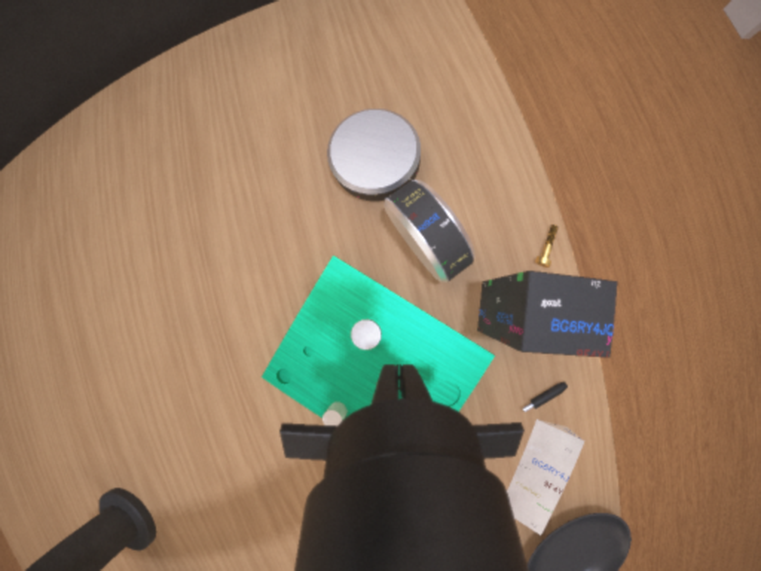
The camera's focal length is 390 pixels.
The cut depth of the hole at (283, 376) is 9 mm.
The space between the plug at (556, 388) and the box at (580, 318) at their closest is 51 mm.
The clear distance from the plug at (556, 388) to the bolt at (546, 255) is 111 mm.
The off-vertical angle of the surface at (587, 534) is 89°.
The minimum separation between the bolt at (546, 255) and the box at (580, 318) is 19 mm.
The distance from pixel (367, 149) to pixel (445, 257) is 126 mm.
